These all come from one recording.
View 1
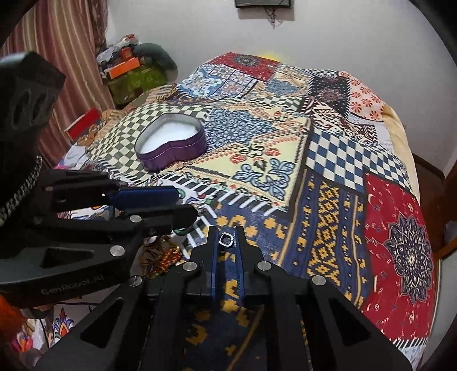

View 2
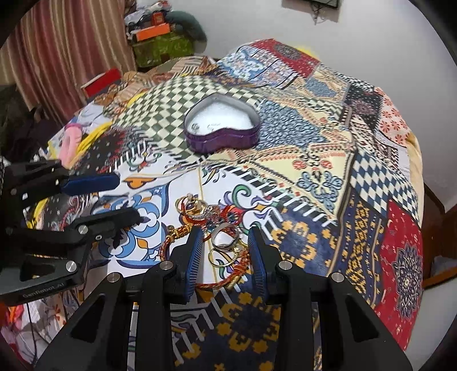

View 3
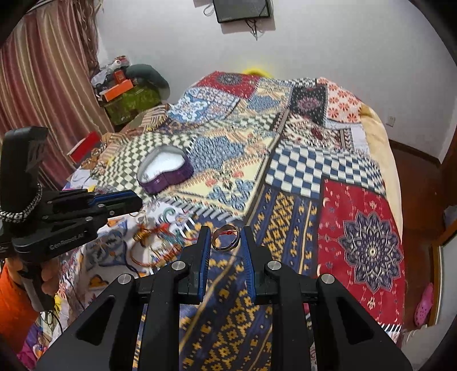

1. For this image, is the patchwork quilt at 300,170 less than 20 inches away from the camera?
yes
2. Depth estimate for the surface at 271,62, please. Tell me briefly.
Estimated at 41.8 inches.
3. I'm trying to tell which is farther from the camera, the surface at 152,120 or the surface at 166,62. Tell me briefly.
That would be the surface at 166,62.
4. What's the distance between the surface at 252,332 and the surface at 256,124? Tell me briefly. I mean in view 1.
Around 10.2 inches, point to point.
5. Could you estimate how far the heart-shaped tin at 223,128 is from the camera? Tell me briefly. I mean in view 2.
Somewhere near 8.0 inches.
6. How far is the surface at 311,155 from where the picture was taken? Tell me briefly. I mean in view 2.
Approximately 7.3 inches.
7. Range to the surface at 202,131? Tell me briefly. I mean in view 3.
16.1 inches.
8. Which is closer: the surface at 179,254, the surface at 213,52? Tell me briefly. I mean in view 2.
Going with the surface at 179,254.
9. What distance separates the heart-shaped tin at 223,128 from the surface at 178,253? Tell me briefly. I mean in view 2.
I'd say 6.2 inches.
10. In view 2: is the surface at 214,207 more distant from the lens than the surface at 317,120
no
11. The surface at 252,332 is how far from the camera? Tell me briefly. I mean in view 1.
Somewhere near 2.6 inches.
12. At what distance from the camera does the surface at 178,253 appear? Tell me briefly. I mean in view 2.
3.5 inches from the camera.
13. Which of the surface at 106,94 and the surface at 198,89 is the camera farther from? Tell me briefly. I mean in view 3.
My answer is the surface at 106,94.
